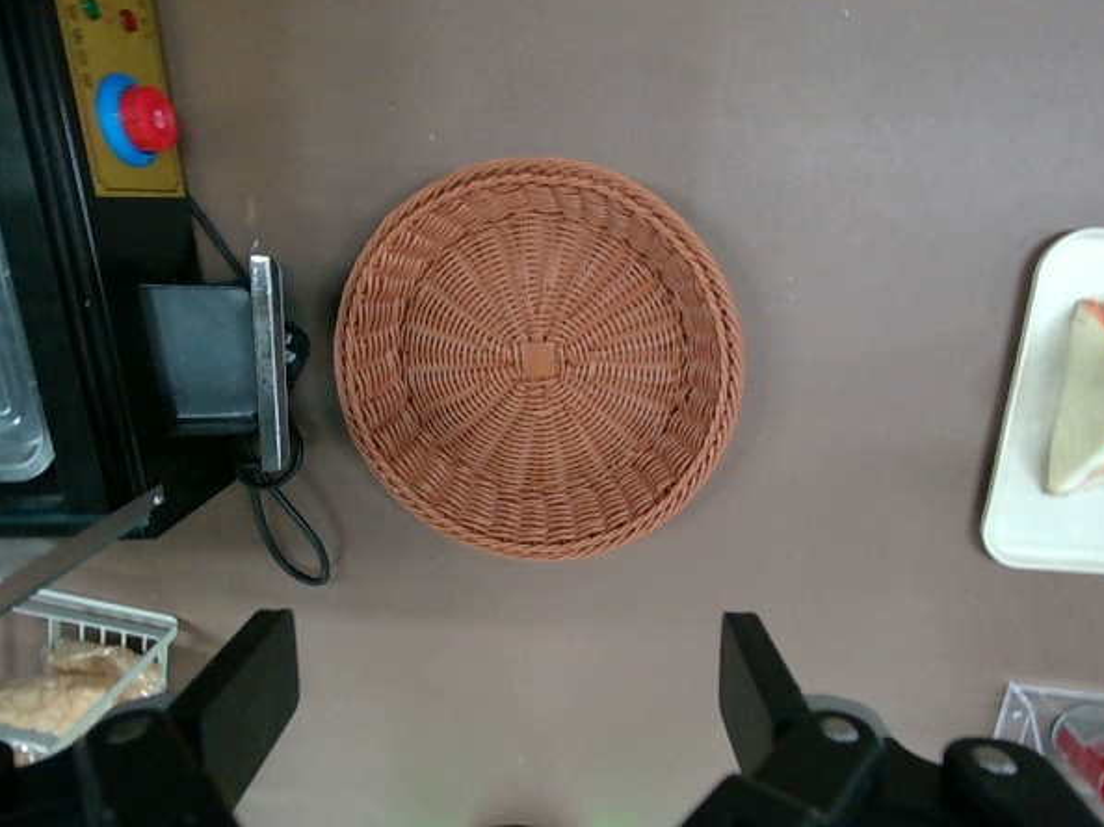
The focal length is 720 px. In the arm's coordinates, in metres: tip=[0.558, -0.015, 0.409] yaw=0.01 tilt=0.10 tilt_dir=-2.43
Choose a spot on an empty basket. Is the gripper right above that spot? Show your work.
Empty basket: pixel (539, 355)
Going straight down, the gripper lands at: (587, 342)
Error right in the picture: about -0.036 m
Error up in the picture: about -0.011 m
Picture right, in the arm's axes = (cos(yaw), sin(yaw)) = (cos(0.01), sin(0.01)) = (1.000, 0.010)
Picture up, in the arm's axes = (-sin(yaw), cos(yaw)) = (-0.010, 1.000)
Move = error right * picture right + error up * picture up = -0.036 * (1.000, 0.010) + (-0.011) * (-0.010, 1.000) = (-0.036, -0.011) m
Target = tip + move = (0.558, -0.015) + (-0.036, -0.011) = (0.522, -0.026) m
Distance to move = sqrt((-0.036)^2 + (-0.011)^2) = 0.038 m
Lined up (within 0.02 m)? 0.038 >= 0.02, so no
